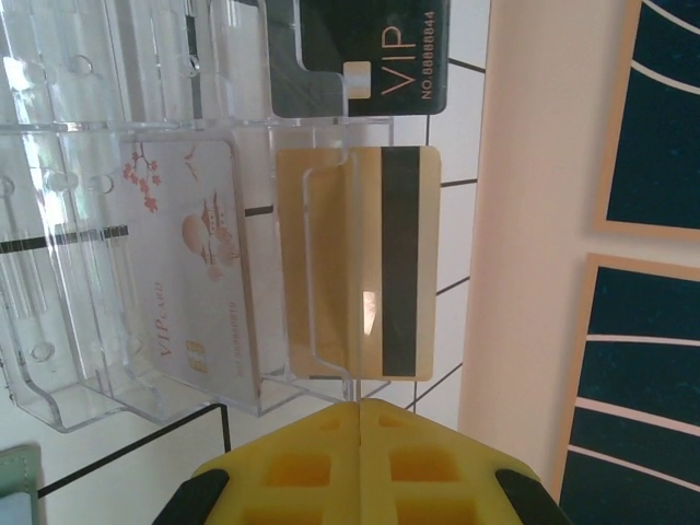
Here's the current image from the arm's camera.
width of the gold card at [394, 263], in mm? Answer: Around 53 mm, I'd say.
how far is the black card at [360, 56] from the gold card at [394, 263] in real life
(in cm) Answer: About 6.5 cm, straight-line.
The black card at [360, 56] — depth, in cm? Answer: Its depth is about 12.8 cm.
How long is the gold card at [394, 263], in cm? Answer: I'd say 7.7 cm.
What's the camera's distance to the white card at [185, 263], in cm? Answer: Somewhere near 14.1 cm.
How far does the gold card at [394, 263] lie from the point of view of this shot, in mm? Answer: I'd say 147 mm.
